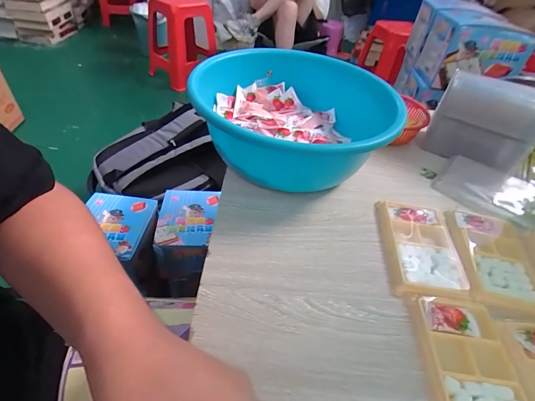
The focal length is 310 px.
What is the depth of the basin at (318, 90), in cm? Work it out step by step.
Edge pixels: (187, 88), (405, 125)
Physical size ≈ 32.5 cm
Size in pixels = √((405 − 187)² + (125 − 88)²) = 221 px
Depth = focal length × physical size / size in pixels = 310 × 32.5 / 221 = 45.6 cm
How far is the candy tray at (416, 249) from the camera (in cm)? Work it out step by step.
Edge pixels: (422, 206), (422, 295)
Physical size ≈ 10.5 cm
Size in pixels = 295 − 206 = 89 px
Depth = focal length × physical size / size in pixels = 310 × 10.5 / 89 = 36.6 cm
